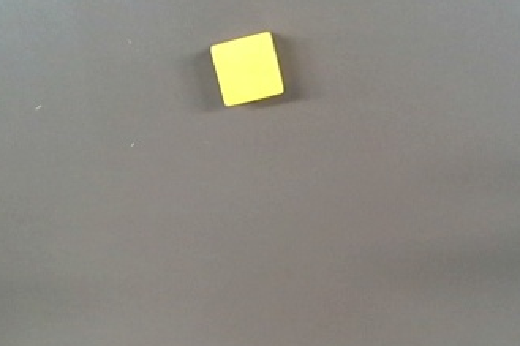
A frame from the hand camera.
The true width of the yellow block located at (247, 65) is 2 inches.
